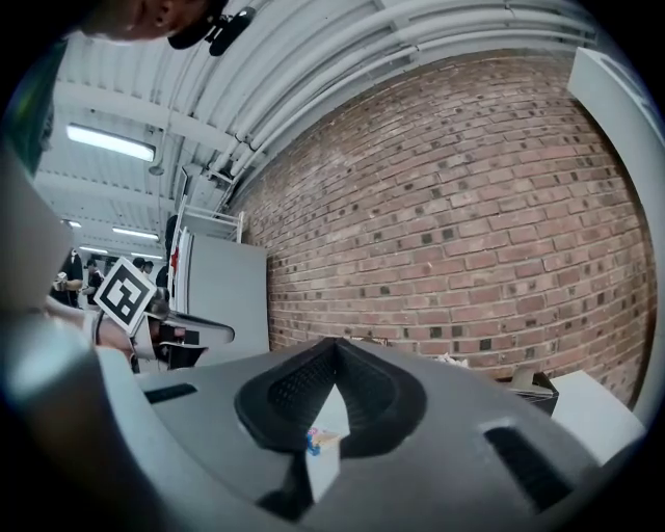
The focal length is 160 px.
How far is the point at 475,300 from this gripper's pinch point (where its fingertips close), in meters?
0.58

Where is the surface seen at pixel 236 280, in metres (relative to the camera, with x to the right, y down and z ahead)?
(-0.599, 0.117, 0.864)

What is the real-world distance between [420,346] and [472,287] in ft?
0.94

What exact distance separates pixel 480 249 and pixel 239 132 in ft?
5.94

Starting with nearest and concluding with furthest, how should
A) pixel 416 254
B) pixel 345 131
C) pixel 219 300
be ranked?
pixel 416 254
pixel 219 300
pixel 345 131

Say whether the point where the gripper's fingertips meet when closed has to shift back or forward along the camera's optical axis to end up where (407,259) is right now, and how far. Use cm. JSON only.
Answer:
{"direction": "forward", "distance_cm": 47.5}

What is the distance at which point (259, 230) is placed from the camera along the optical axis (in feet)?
4.39

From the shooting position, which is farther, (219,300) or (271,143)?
(271,143)

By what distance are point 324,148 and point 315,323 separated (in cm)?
113.4

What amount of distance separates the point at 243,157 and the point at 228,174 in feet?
1.55

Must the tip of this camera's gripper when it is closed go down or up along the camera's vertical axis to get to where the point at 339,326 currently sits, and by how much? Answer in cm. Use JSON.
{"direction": "down", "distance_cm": 26.8}

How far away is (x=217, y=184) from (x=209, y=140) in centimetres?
59.8

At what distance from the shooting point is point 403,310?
56.7 cm

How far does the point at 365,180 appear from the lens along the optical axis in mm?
734

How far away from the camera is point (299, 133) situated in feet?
3.92

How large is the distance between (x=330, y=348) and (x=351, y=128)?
117.1 cm

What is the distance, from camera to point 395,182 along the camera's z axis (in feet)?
2.10

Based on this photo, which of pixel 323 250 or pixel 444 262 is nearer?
pixel 444 262

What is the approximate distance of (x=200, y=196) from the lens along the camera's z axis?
1795 mm

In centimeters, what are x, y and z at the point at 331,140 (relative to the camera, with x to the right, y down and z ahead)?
(-1.8, -82.0, 92.0)

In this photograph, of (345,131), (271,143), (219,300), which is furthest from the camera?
(271,143)

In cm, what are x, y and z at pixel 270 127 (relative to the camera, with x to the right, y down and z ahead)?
(-53.2, -111.2, 102.0)

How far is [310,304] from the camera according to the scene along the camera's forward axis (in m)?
0.86

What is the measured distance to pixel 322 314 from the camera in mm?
799

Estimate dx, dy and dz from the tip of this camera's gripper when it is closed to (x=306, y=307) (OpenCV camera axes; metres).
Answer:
(-0.158, 0.214, 0.771)

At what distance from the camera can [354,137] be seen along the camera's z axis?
2.643ft

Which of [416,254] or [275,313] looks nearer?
[416,254]
